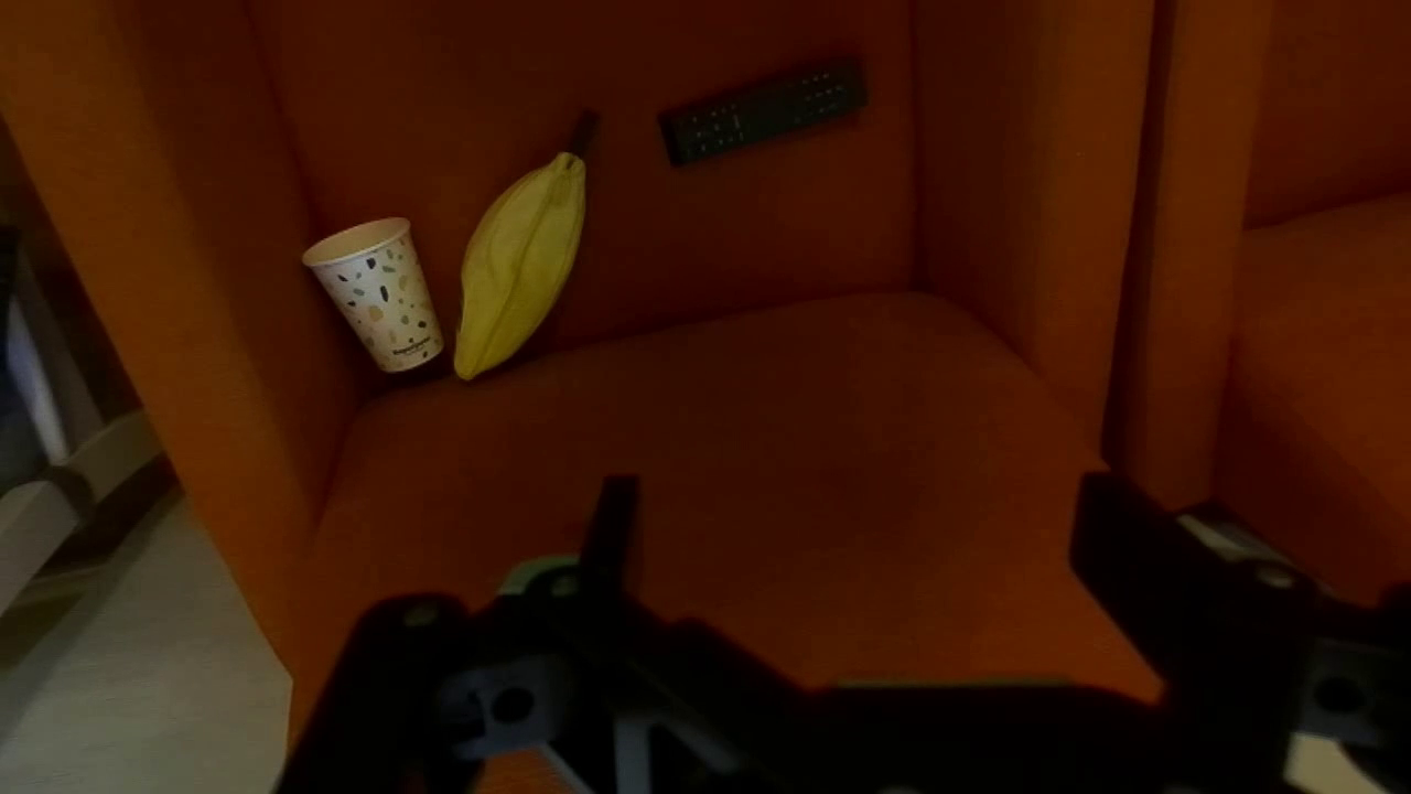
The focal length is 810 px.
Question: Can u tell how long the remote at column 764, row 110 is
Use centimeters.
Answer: My estimate is 18.2 cm.

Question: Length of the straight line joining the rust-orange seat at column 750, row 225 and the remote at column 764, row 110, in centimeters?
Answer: Approximately 10.5 cm.

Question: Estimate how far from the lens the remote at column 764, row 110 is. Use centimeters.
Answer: It's about 71.1 cm away.

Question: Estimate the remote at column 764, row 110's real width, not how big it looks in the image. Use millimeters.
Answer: Around 46 mm, I'd say.

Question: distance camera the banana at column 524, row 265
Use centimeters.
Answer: About 69.1 cm.

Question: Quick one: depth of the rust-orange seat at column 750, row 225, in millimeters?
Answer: Close to 765 mm.

